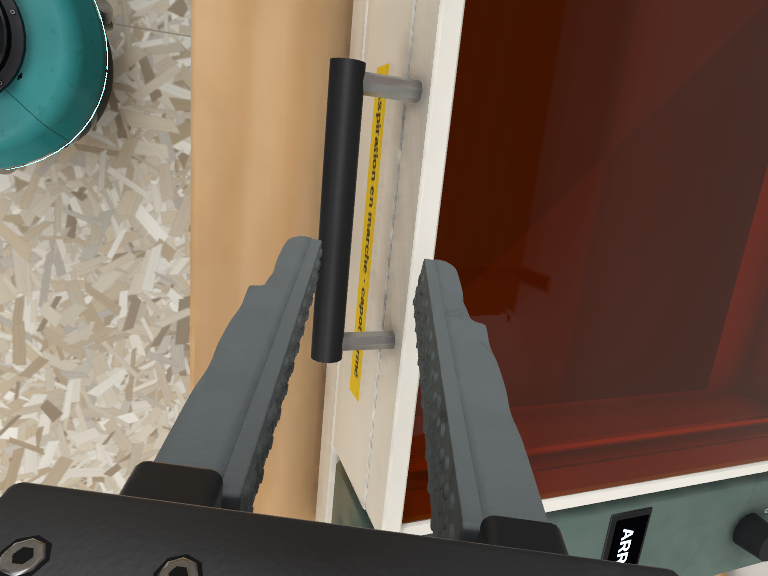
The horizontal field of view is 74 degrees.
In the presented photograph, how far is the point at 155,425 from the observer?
50.04 inches

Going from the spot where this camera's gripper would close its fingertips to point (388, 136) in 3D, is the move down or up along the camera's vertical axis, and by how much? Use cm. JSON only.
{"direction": "up", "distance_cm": 7.6}

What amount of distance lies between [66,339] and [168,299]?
0.232 meters

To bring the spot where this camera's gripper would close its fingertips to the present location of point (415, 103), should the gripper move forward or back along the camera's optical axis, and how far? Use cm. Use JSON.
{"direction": "forward", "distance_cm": 7.5}

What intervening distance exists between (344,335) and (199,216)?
0.523 ft

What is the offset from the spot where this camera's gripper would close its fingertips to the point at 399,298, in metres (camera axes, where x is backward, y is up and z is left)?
(-0.092, -0.011, -0.013)

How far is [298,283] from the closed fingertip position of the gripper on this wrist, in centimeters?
3.9

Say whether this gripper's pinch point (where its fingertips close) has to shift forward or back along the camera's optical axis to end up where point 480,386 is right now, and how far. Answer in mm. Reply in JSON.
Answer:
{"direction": "back", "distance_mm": 61}

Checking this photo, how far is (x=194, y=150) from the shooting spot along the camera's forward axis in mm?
340

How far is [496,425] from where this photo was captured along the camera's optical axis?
9.7 cm

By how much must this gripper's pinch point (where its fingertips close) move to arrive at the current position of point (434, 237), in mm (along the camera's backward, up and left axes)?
(-78, 19, -29)

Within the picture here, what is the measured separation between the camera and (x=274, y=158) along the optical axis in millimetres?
358

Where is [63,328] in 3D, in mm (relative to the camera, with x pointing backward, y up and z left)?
(-1142, -91, 717)

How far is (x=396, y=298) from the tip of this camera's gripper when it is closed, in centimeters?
9.8

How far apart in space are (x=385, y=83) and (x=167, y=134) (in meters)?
1.030

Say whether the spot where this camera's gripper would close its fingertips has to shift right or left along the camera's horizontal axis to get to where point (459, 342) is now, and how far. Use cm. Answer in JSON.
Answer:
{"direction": "right", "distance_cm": 2.3}

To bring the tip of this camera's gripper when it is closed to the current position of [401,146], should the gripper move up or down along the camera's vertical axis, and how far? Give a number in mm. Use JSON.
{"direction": "up", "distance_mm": 67}

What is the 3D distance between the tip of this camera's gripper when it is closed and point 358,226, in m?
0.161

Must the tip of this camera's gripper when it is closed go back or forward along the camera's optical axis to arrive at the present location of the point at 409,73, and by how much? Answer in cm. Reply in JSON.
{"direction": "forward", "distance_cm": 8.1}

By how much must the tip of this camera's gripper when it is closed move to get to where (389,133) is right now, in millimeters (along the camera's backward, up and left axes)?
(-106, 78, -8)
